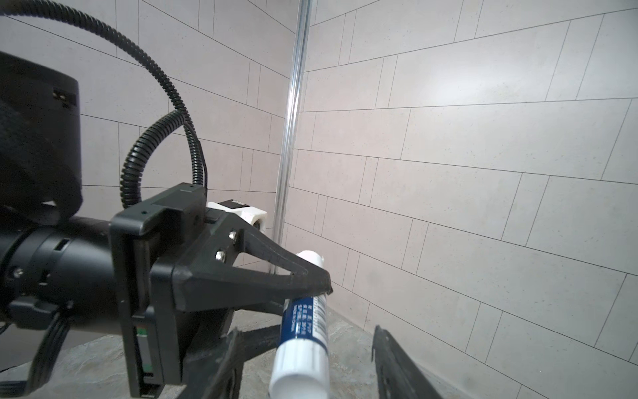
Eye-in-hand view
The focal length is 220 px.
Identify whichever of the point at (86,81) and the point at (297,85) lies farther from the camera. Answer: the point at (297,85)
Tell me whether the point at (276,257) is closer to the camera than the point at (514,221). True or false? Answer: true
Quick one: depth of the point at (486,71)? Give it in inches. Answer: 18.4 inches
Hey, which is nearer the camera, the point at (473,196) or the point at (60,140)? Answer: the point at (60,140)
